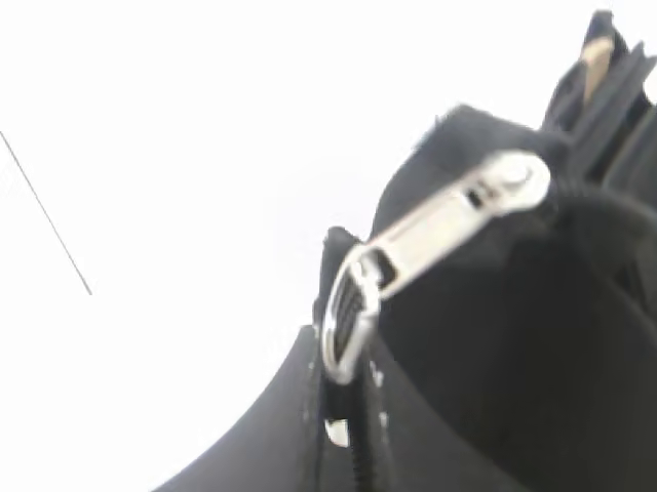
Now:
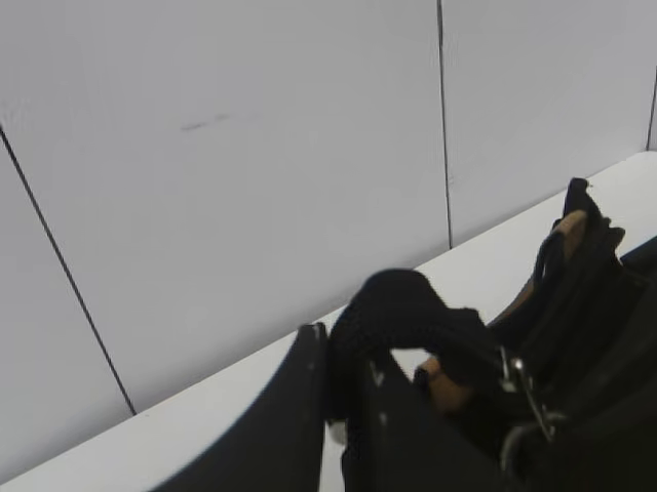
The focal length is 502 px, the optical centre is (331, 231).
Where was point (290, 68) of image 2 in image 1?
out of view
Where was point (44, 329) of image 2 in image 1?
out of view
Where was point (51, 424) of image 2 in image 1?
out of view
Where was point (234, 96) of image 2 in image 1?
out of view
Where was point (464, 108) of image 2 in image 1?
out of view
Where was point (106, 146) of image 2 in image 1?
out of view
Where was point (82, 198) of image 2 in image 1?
out of view
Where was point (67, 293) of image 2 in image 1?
out of view
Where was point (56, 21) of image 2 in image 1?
out of view
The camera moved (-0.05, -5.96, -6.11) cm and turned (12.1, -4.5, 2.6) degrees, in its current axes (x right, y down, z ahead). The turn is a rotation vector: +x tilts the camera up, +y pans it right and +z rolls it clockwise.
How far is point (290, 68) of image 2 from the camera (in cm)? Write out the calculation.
Match in image 1: out of view, so can't triangulate
Depth by eye ≈ 51.5 cm
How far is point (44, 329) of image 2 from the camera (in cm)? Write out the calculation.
Match in image 1: out of view, so can't triangulate
Depth by eye ≈ 47.3 cm
